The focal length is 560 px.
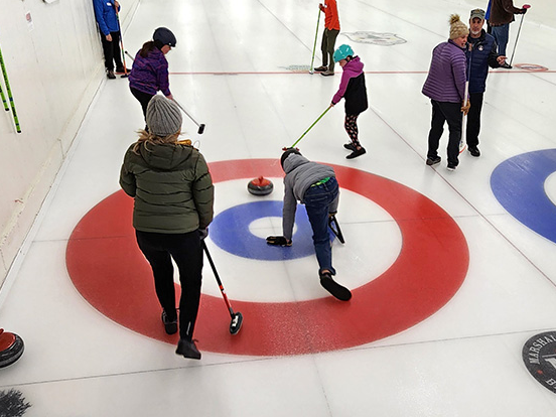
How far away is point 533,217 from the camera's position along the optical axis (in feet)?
18.0

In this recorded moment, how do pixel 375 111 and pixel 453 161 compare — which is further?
pixel 375 111

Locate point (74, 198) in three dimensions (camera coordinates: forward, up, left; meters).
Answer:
(6.05, 0.08, 1.96)

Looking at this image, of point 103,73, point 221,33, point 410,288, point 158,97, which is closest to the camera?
point 158,97

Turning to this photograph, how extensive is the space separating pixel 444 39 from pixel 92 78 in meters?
10.2

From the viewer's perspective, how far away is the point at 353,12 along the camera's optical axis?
1971 centimetres

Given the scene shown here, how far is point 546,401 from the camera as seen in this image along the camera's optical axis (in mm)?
3181

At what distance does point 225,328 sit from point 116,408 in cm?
90

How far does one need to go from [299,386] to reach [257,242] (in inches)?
74.1

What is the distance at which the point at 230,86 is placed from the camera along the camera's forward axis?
10238 millimetres

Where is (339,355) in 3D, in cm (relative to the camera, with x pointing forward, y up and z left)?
(369, -99, -43)

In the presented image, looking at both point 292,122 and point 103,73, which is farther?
point 103,73

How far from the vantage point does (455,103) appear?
630 cm

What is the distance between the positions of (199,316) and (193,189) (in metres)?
1.21

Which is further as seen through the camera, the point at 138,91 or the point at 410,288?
the point at 138,91

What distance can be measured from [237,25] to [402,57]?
18.0 ft

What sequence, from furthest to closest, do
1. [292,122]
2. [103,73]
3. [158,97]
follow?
1. [103,73]
2. [292,122]
3. [158,97]

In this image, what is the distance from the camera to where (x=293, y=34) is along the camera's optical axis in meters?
15.4

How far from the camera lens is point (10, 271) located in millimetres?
4755

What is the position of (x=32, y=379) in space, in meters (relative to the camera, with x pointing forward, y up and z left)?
(3.66, -1.05, 1.45)

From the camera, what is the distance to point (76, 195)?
611 cm

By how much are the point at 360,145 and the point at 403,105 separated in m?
2.60

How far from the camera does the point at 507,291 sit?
14.1ft
